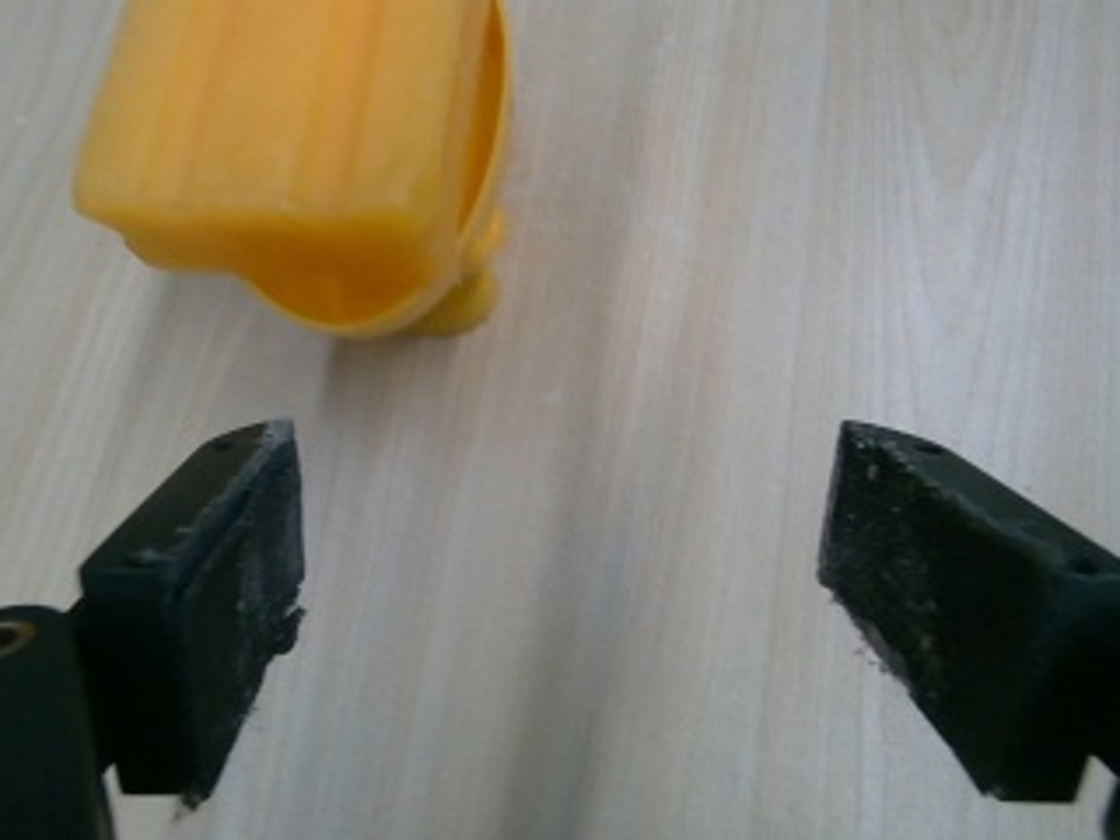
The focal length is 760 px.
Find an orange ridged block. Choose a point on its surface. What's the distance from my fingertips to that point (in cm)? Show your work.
Where the fingertips would meet: pixel (562, 470), depth ≈ 11.4 cm
Orange ridged block: pixel (292, 152), depth ≈ 13.7 cm
Ahead = object depth - fingertip depth = 13.7 - 11.4 = 2.3 cm
Right of the fingertips ≈ -4.7 cm
Down from the fingertips ≈ -5.6 cm
Distance = sqrt(ahead^2 + right^2 + down^2) = sqrt(2.3^2 + (-4.7)^2 + (-5.6)^2) = 7.7 cm
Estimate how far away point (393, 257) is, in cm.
14.2
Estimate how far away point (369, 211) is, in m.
0.133
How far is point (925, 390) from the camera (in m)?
0.195
